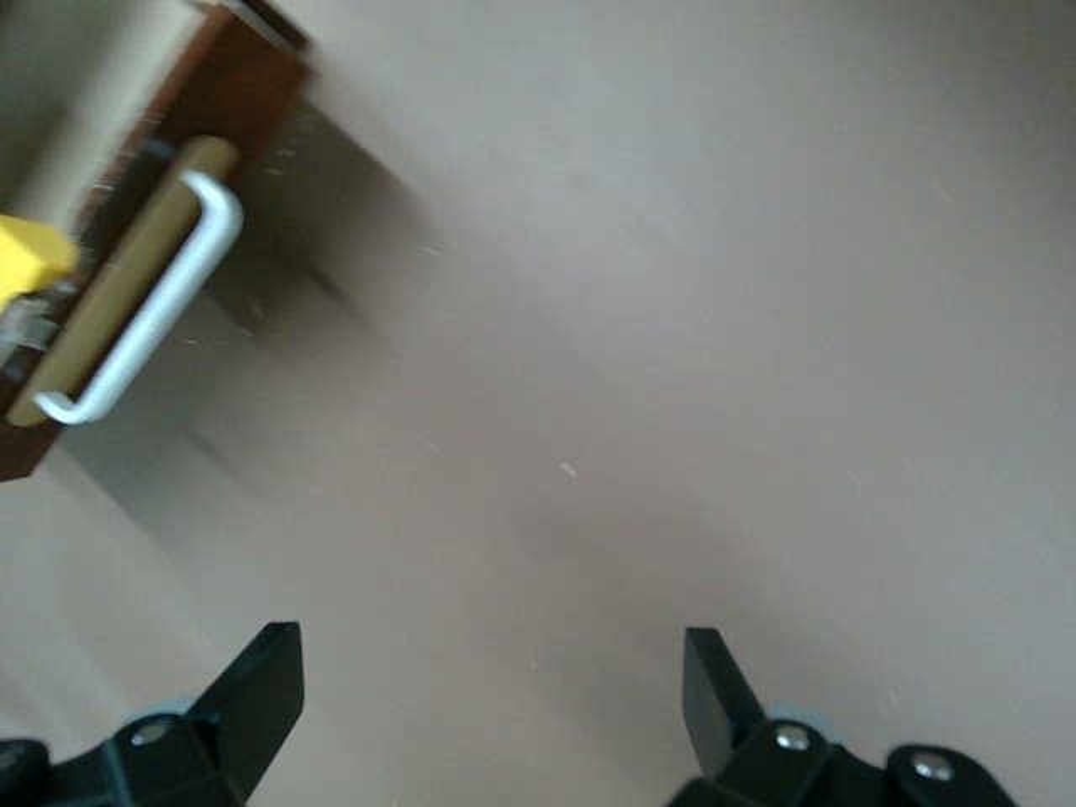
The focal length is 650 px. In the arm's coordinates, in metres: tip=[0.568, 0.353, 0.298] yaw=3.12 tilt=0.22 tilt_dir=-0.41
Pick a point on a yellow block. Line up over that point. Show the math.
Yellow block: at (39, 256)
Going straight down, the gripper lands at: (610, 475)
Error right in the image ≈ -0.287 m
Error up in the image ≈ 0.136 m
Image right, in the arm's axes = (cos(yaw), sin(yaw)) = (cos(3.12), sin(3.12)) = (-1.000, 0.022)
Image up, in the arm's axes = (-sin(yaw), cos(yaw)) = (-0.022, -1.000)
Move = error right × image right + error up × image up = -0.287 × (-1.000, 0.022) + 0.136 × (-0.022, -1.000) = (0.284, -0.142) m
Goal = tip + move = (0.568, 0.353) + (0.284, -0.142) = (0.852, 0.211) m
Distance to move = √(0.284² + (-0.142)²) = 0.318 m
Lined up before the move (within 0.02 m)? 0.318 ≥ 0.02, so no
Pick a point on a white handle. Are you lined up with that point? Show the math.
White handle: at (219, 226)
Going straight down, the gripper lands at: (610, 475)
Error right in the image ≈ -0.198 m
Error up in the image ≈ 0.153 m
Image right, in the arm's axes = (cos(yaw), sin(yaw)) = (cos(3.12), sin(3.12)) = (-1.000, 0.022)
Image up, in the arm's axes = (-sin(yaw), cos(yaw)) = (-0.022, -1.000)
Move = error right × image right + error up × image up = -0.198 × (-1.000, 0.022) + 0.153 × (-0.022, -1.000) = (0.195, -0.157) m
Goal = tip + move = (0.568, 0.353) + (0.195, -0.157) = (0.763, 0.196) m
Distance to move = √(0.195² + (-0.157)²) = 0.250 m
Lined up (within 0.02 m)? 0.250 ≥ 0.02, so no
